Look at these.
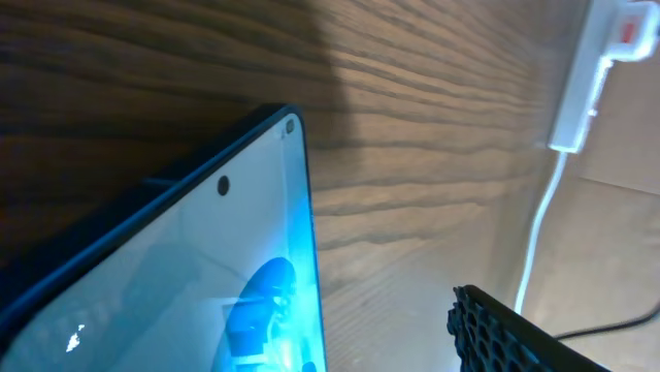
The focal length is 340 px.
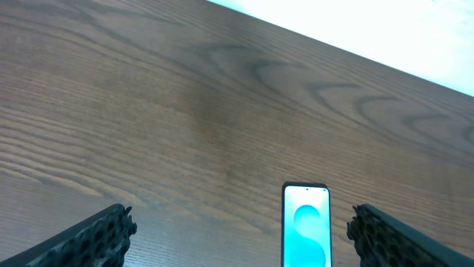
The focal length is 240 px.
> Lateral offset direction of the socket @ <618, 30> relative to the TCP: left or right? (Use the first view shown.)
right
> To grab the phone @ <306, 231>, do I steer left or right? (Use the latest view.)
right
